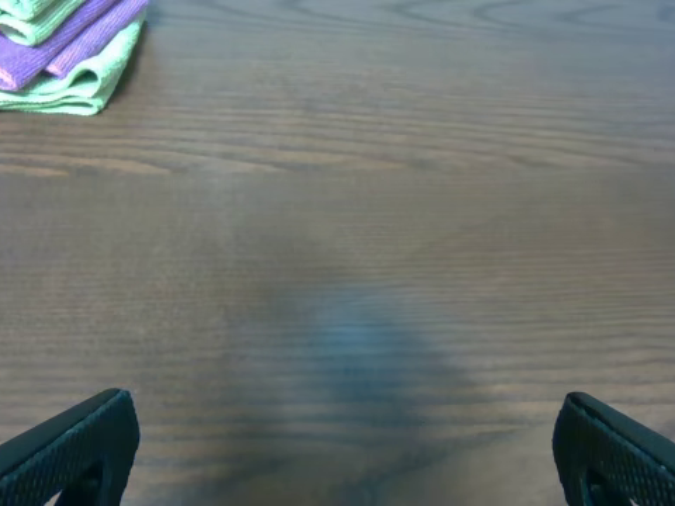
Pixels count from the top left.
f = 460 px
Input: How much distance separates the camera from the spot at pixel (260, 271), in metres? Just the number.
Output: 0.256
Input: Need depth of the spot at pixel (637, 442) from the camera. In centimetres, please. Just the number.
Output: 7.0
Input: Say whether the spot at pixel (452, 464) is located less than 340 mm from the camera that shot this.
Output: yes
